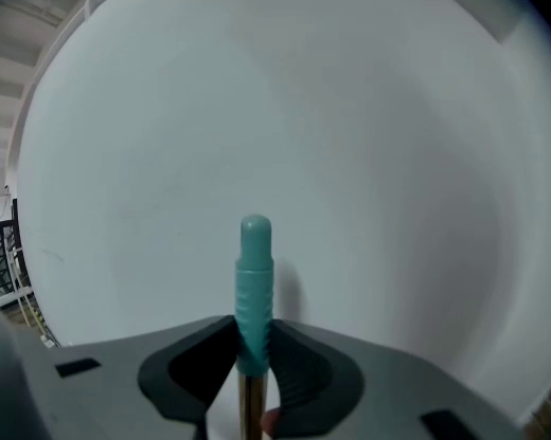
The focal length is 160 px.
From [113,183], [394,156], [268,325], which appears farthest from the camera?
[113,183]

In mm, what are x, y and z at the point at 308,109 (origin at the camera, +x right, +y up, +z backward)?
(28, 88, -117)

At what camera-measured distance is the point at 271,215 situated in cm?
12.5

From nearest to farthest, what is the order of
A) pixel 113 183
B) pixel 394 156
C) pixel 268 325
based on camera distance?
1. pixel 268 325
2. pixel 394 156
3. pixel 113 183

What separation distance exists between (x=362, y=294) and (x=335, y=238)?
56 millimetres

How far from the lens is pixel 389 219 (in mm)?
116

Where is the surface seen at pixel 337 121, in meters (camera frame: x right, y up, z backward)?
(0.050, 0.078, -0.115)

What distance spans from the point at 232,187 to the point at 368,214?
0.356 feet

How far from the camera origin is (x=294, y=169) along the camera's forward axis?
0.121m

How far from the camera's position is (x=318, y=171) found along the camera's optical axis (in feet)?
0.392

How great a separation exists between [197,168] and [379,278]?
18.2 cm

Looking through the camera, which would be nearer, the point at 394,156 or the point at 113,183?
the point at 394,156

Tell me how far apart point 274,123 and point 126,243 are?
20.7cm

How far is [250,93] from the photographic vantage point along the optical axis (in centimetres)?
11.9

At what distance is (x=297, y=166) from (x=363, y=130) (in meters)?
0.062

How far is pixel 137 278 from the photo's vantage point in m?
0.145

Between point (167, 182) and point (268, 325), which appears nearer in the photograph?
point (268, 325)

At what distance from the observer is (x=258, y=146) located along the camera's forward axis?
0.122m

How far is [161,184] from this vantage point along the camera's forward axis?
0.434ft

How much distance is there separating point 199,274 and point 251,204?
0.083 m

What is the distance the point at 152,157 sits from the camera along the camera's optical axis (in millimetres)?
131

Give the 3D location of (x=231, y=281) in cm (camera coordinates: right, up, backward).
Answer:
(-3.9, -5.5, -13.2)

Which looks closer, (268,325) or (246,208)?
(268,325)
